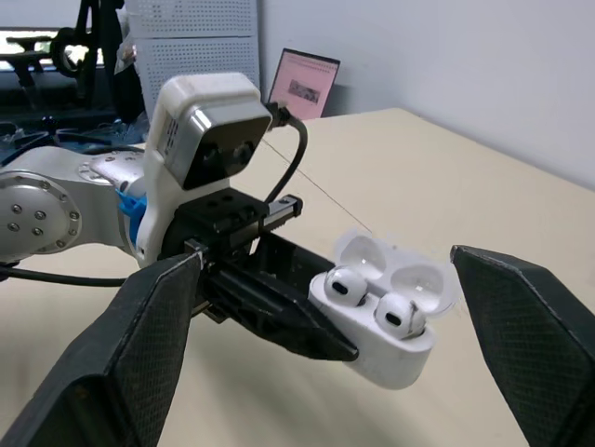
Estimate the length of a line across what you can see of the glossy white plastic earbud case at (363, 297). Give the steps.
Physical size ~ 5.1 cm
Opposite edges: (318, 274), (435, 335)
Size in the image = sqrt((435 - 318)**2 + (335 - 274)**2) = 132 px
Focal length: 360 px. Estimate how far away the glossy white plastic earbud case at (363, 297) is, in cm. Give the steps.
Distance from the camera = focal length * physical size / size in the image = 360 * 5.1 / 132 = 13.9 cm
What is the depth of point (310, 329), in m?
0.134
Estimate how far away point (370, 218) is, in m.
0.474
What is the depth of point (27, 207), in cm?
19.9
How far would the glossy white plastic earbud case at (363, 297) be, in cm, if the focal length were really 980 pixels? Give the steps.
Distance from the camera = focal length * physical size / size in the image = 980 * 5.1 / 132 = 37.9 cm
